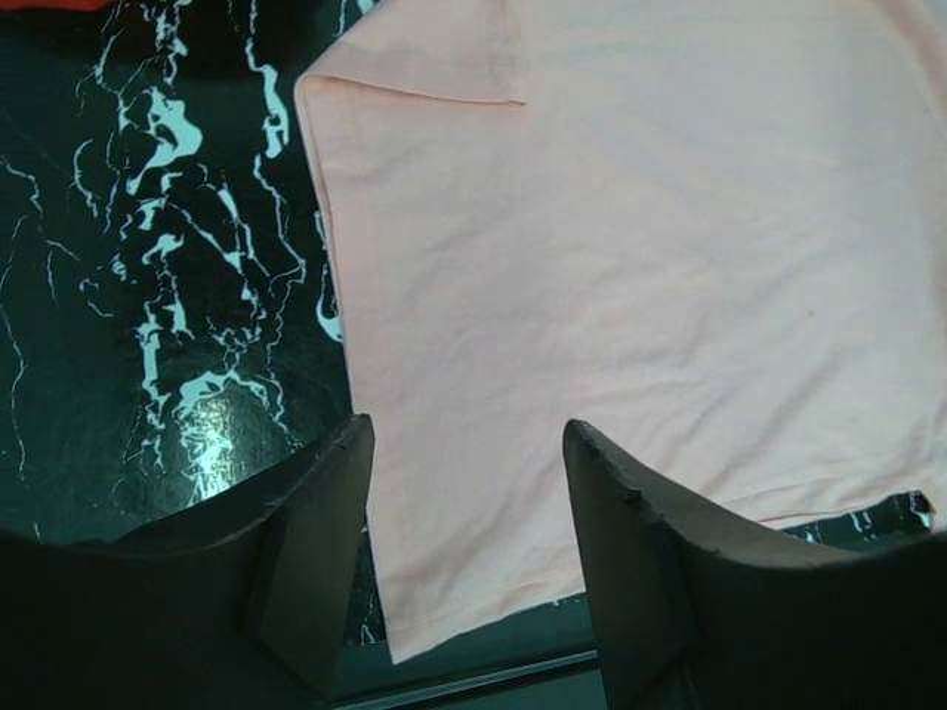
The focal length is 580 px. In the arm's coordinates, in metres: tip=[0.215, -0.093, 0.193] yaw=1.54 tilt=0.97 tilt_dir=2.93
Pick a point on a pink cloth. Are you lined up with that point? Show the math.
Pink cloth: pixel (653, 221)
Where the gripper would land if lowered straight down: (387, 418)
Error right in the picture ≈ 0.167 m
Error up in the picture ≈ 0.128 m
Picture right, in the arm's axes = (cos(yaw), sin(yaw)) = (cos(1.54), sin(1.54)) = (0.031, 1.000)
Picture up, in the arm's axes = (-sin(yaw), cos(yaw)) = (-1.000, 0.031)
Move = error right × picture right + error up × picture up = 0.167 × (0.031, 1.000) + 0.128 × (-1.000, 0.031) = (-0.123, 0.171) m
Goal = tip + move = (0.215, -0.093) + (-0.123, 0.171) = (0.092, 0.078) m
Length of the move = √((-0.123)² + 0.171²) = 0.211 m
Lined up (within 0.02 m)? 0.211 ≥ 0.02, so no
